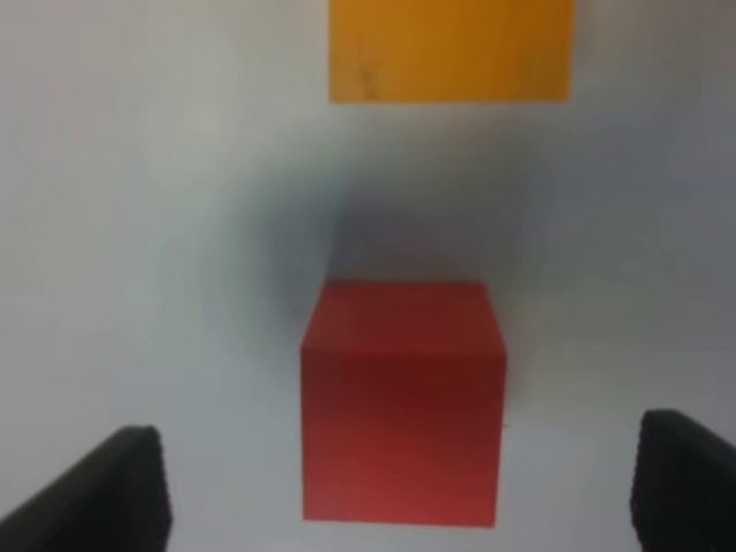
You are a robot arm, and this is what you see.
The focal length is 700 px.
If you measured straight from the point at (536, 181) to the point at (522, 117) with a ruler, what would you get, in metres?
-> 0.014 m
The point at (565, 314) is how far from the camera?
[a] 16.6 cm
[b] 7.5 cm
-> a
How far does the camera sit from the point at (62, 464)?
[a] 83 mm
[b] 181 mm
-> b
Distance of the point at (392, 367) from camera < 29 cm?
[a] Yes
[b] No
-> a
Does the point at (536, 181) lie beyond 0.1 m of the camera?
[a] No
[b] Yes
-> b
